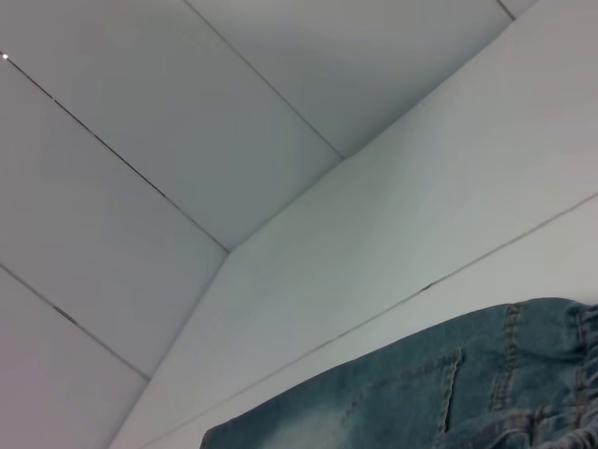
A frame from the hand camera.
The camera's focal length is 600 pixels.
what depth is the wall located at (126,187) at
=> 127.3 centimeters
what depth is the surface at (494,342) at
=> 38.4 centimeters
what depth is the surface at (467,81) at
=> 90.7 centimeters
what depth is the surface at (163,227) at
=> 129.5 centimeters
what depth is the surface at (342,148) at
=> 115.6 centimeters
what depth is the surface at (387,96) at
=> 105.7 centimeters
